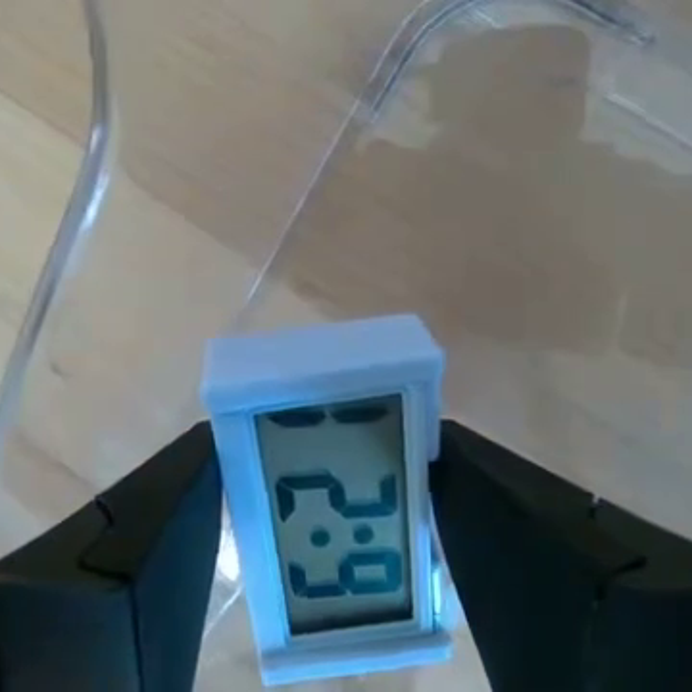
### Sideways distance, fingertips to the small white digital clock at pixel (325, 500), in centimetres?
0.2 centimetres to the left.

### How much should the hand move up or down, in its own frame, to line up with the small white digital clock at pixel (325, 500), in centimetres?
0.3 centimetres down.

